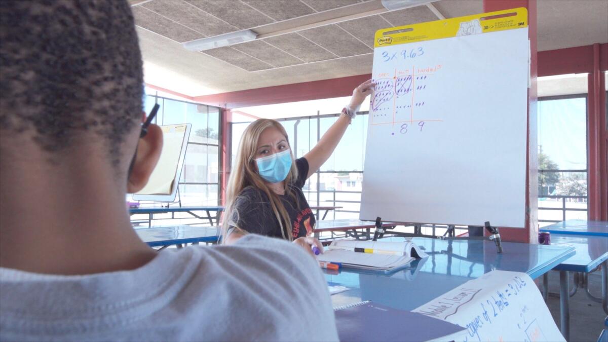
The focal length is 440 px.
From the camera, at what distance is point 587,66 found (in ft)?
19.4

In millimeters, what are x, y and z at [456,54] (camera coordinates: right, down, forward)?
(650, -495, 1889)

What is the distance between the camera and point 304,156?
7.10 feet

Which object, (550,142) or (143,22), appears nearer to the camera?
(143,22)

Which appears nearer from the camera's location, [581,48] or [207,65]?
[581,48]

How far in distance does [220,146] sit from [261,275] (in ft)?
31.9

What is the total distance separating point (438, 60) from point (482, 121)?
0.34 metres

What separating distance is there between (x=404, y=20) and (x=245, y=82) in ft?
12.5

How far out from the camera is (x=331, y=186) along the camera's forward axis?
32.6ft

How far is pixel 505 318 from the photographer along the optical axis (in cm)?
104

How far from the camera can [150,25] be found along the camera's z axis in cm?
542

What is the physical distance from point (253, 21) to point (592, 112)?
4469 mm

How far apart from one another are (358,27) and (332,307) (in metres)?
5.29

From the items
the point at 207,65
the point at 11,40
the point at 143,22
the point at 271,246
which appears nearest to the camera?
the point at 11,40

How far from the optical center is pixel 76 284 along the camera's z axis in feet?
1.04

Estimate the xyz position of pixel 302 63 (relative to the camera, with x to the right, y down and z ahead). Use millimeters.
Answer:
(-28, -1681, 6895)

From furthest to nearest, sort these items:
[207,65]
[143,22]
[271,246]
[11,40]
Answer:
[207,65]
[143,22]
[271,246]
[11,40]

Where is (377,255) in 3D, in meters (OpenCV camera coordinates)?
(0.25, 0.28, 1.49)

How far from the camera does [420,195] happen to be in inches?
73.9

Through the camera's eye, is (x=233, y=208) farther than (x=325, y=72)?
No

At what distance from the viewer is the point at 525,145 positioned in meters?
1.68

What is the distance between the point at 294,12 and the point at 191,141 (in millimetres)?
5108

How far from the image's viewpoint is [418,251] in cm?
155
